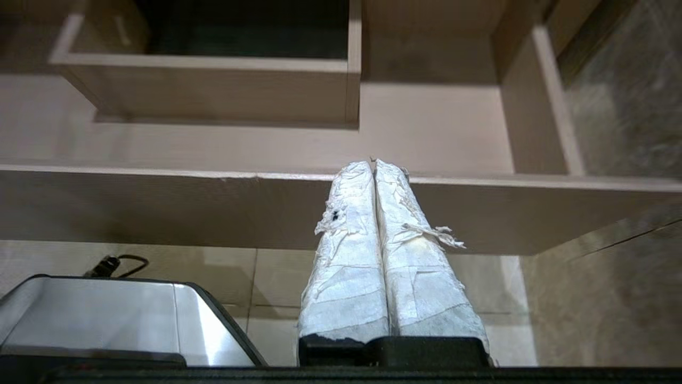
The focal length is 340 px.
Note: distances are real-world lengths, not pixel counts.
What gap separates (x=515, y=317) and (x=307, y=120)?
568mm

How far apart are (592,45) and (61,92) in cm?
83.9

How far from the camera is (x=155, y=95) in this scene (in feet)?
1.634

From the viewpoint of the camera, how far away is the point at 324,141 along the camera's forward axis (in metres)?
0.535

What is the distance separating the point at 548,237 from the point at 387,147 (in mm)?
254

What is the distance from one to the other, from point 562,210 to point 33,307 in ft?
2.140

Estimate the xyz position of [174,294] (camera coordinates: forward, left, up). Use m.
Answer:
(0.477, 0.236, -0.143)

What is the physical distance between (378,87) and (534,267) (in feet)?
1.550

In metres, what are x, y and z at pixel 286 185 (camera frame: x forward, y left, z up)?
(0.320, 0.052, 0.006)

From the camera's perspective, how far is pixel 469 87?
58.6cm

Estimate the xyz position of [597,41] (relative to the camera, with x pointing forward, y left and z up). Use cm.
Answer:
(51.4, -38.6, 22.9)

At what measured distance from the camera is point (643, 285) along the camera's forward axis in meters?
0.437

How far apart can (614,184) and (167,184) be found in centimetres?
41.7

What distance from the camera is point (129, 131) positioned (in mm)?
526

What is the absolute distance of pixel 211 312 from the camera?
0.471 meters

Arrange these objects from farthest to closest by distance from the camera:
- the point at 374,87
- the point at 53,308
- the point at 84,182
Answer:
1. the point at 374,87
2. the point at 53,308
3. the point at 84,182

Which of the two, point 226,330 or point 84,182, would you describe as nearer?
point 84,182

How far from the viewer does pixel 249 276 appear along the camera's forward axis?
2.396 feet

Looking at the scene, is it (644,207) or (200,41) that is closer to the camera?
(644,207)

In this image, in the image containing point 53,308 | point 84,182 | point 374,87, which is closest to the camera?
point 84,182

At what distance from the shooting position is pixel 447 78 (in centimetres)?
59.3

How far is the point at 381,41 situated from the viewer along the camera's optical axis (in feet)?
2.038

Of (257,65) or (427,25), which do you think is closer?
(257,65)
